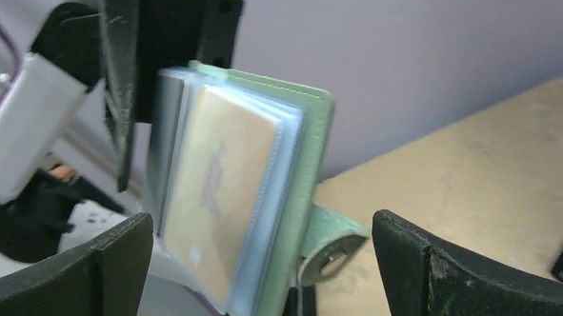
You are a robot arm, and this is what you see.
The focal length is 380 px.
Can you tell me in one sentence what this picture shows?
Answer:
A blurry, tilted view shows a boxy object with a tan face and pale blue and green edges next to black and white robot parts, with a tan surface behind and dark gripper fingers at the bottom corners.
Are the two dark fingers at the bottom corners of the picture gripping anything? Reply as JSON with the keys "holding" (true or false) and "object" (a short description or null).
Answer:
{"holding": false, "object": null}
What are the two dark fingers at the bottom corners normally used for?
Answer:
Grasping and holding objects
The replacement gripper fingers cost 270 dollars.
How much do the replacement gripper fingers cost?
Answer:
270 dollars
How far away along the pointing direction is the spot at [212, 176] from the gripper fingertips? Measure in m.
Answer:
0.024
